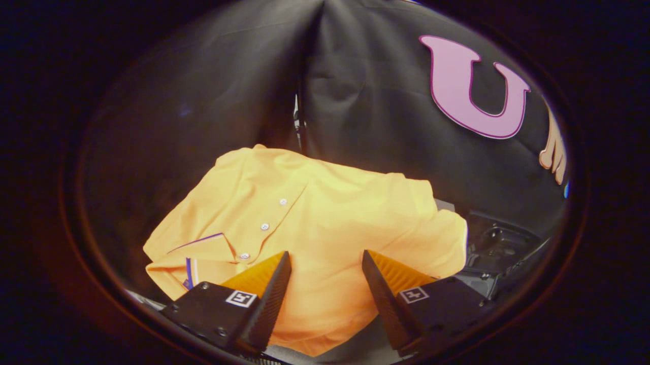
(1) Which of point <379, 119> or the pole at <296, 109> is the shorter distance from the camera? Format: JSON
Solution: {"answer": "point <379, 119>"}
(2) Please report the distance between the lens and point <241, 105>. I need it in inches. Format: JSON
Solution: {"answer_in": 13.3}
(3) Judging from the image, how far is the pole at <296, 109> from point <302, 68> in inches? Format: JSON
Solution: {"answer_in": 6.5}
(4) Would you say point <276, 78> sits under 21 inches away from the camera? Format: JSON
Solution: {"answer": true}
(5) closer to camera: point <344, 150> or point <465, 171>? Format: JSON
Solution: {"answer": "point <465, 171>"}
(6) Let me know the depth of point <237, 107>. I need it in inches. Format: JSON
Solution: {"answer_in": 13.2}
